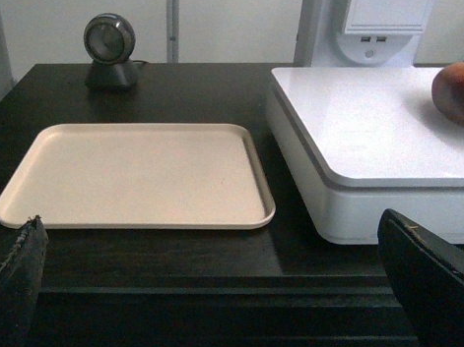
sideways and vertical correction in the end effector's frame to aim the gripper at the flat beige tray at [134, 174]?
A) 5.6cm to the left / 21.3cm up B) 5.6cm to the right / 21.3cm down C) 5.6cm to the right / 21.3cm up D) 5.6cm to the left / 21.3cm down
D
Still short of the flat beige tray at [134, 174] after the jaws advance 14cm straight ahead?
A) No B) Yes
B
